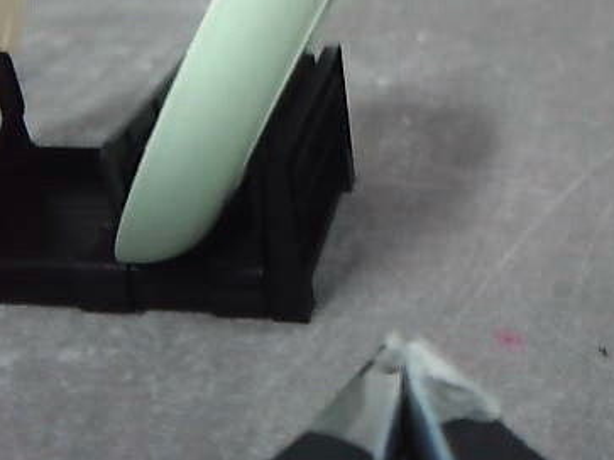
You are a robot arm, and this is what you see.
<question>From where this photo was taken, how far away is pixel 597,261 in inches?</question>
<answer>13.1 inches.</answer>
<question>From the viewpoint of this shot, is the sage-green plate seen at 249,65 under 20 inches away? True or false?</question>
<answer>True.</answer>
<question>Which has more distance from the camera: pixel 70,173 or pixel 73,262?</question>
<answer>Pixel 70,173.</answer>
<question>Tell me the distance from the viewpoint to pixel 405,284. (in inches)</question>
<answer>13.2 inches.</answer>
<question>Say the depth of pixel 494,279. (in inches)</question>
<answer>13.0 inches.</answer>
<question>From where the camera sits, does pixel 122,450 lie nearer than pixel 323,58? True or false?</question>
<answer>True.</answer>
